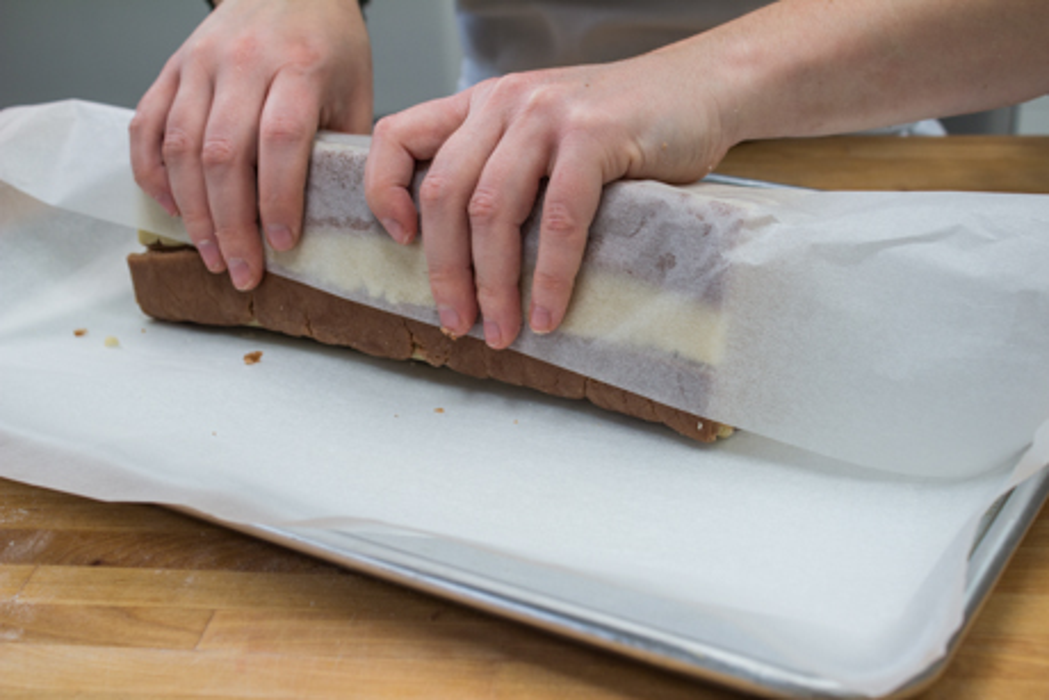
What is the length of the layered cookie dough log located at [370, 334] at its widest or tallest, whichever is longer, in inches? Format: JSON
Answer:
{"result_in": 8.7}
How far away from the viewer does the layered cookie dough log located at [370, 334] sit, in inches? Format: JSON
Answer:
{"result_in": 16.8}
